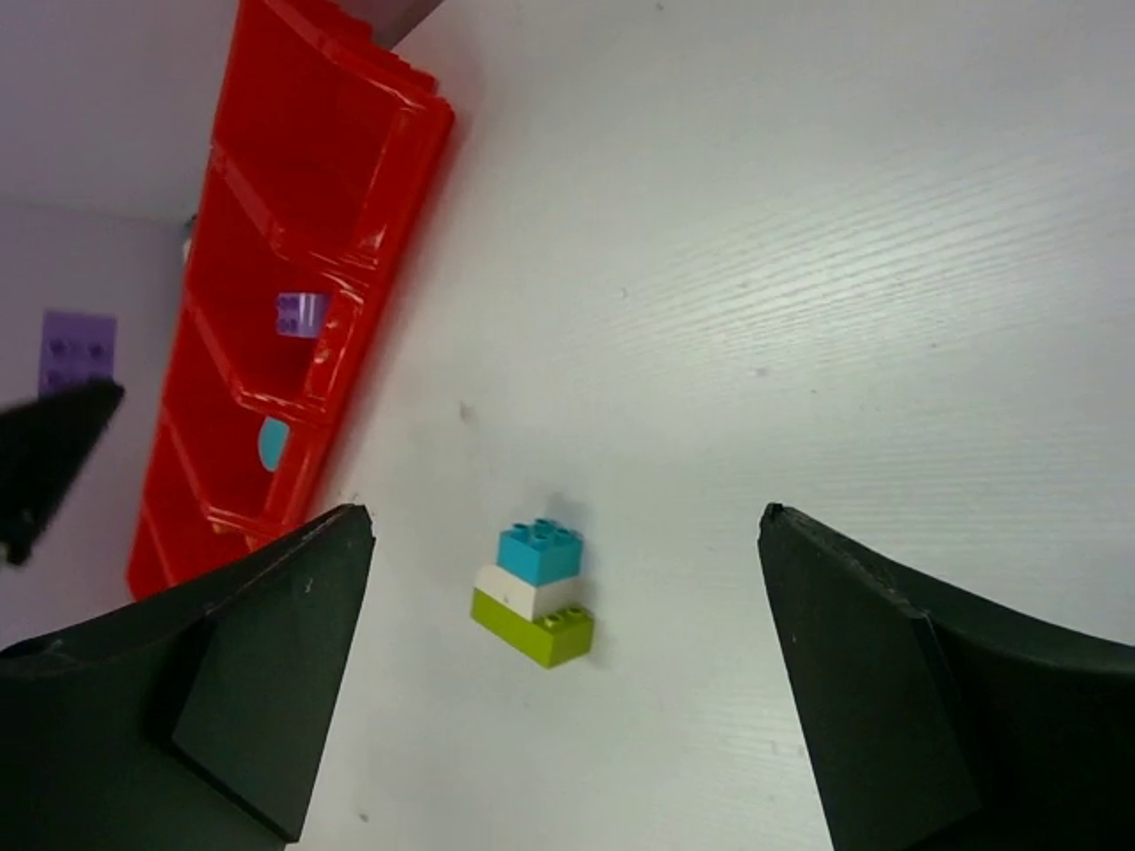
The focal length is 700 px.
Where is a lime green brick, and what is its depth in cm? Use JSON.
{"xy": [554, 639], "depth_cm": 34.5}
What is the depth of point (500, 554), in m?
0.370
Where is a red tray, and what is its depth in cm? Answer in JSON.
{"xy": [328, 128], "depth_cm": 52.0}
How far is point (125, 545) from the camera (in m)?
0.744
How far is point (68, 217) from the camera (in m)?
0.745
